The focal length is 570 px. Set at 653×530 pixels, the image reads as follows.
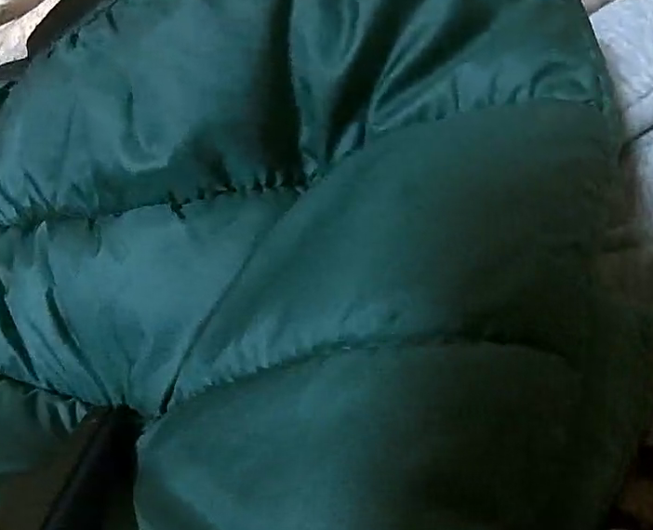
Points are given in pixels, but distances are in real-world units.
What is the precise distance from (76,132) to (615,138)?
0.396ft

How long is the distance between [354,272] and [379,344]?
0.49 inches

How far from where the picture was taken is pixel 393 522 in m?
0.069

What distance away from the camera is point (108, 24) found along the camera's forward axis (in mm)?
123

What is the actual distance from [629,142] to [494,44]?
0.036 m

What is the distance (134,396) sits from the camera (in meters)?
0.116

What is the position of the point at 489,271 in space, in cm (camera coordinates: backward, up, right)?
(-8.6, -0.1, 2.5)

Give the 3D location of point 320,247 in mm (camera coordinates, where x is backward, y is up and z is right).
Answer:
(-97, 3, -1)

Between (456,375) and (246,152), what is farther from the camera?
(246,152)

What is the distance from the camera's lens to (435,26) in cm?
10.4

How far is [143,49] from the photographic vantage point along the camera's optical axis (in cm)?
11.9

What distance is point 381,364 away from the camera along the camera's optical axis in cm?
8.1

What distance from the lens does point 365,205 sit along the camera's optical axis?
0.097 meters

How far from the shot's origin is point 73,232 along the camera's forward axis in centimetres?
12.8

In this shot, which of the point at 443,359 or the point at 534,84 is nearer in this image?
the point at 443,359

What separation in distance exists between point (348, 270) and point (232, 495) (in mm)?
39

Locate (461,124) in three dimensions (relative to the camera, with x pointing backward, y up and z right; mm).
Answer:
(-103, 26, 25)

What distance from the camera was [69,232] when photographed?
129 mm

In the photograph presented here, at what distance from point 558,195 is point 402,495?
0.056m

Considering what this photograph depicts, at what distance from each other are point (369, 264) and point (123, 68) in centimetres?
7.7
